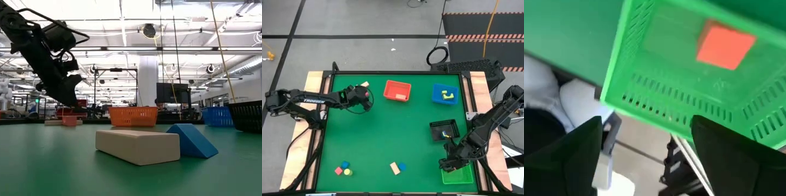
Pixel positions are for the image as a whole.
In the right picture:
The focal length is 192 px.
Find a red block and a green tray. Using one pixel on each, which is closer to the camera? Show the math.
Red block: at (725, 45), depth ~ 15.0 cm
Green tray: at (632, 72), depth ~ 19.7 cm
Depths: 15.0 < 19.7
Closer: red block
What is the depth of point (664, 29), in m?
0.18
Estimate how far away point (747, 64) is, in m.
0.17
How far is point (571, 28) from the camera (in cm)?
20.1
